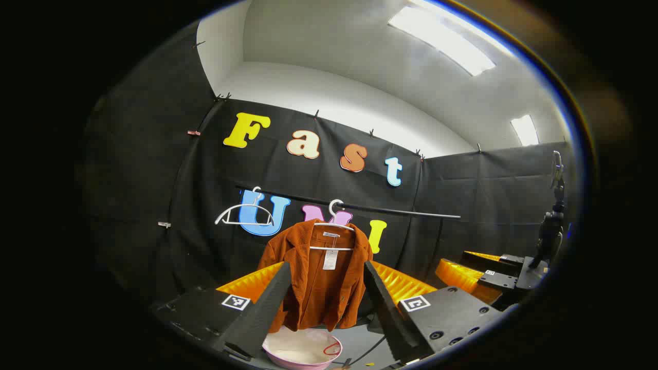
From the viewpoint of this photo, the rust-orange jacket at (x=318, y=280) is 51.6 cm away.
Taking depth into account, the rust-orange jacket at (x=318, y=280) and point (x=286, y=118) are 123.3 cm apart.
The estimated depth of point (x=286, y=118) from the camera is 116.8 cm.
Point (x=330, y=235) and point (x=382, y=164) differ in depth, and the closer of them is point (x=330, y=235).
The direct distance between point (x=312, y=149) and point (x=297, y=285) works out to 100.2 cm.
As far as I can tell, point (x=312, y=149) is 116.8 cm from the camera.
